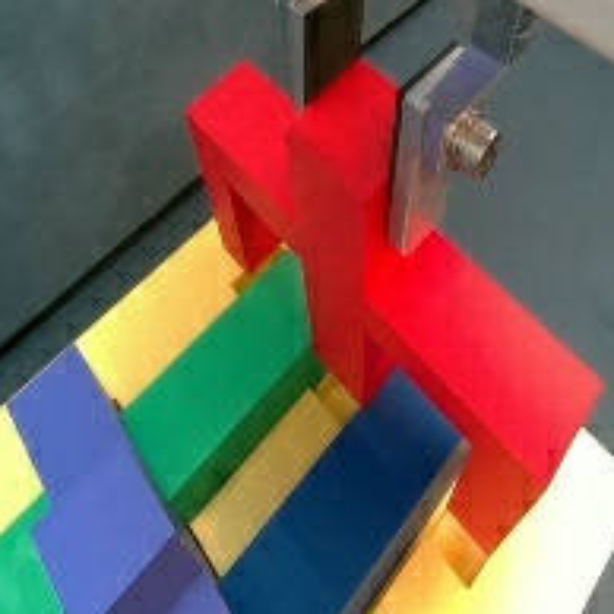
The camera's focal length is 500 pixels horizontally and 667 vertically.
Question: depth of pixel (x=428, y=539)
Use cm.
Answer: about 22.5 cm

Question: What depth would a depth sensor at the camera report for pixel (x=454, y=539)? Use cm.
Answer: about 22.9 cm

Question: How far from the camera would you say pixel (x=58, y=257) is? Use cm.
Answer: about 33.0 cm

Question: For this image, determine the depth of pixel (x=321, y=593). Use cm.
Answer: about 17.9 cm

Question: Pixel (x=125, y=90) — depth? Use cm.
Answer: about 34.0 cm

